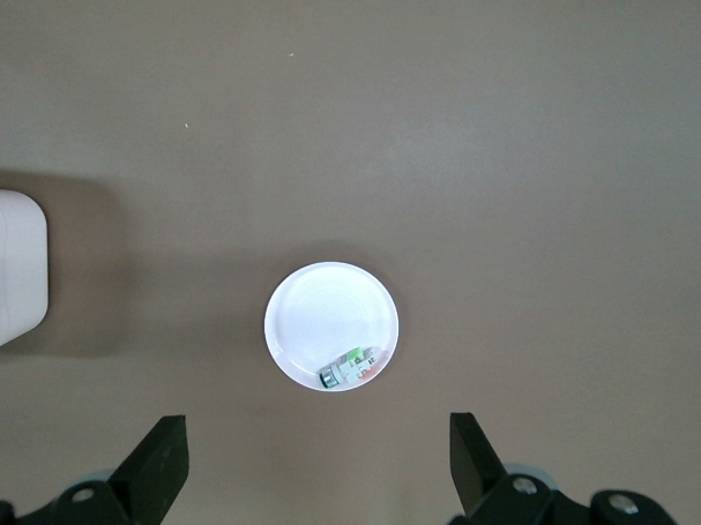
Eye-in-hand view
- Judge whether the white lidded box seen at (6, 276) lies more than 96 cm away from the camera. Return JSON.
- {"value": false}
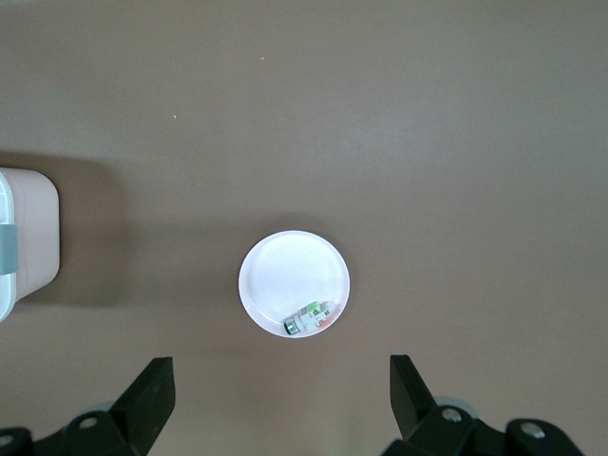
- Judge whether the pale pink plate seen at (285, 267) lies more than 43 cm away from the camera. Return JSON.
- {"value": true}
